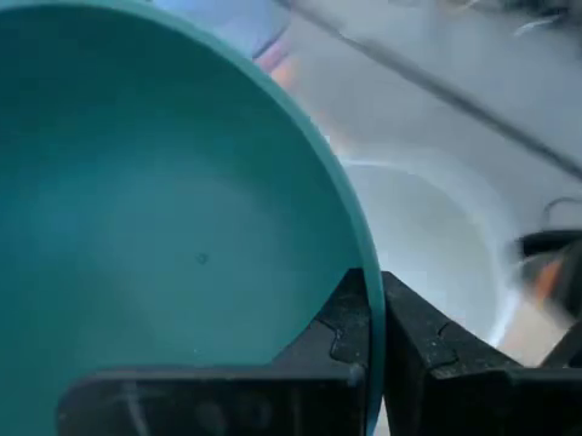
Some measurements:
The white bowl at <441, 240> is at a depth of 0.312 m.
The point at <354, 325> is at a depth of 0.071 m.
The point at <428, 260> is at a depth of 0.301 m.
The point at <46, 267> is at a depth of 0.155 m.
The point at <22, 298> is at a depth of 0.153 m.
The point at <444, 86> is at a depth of 1.689 m.
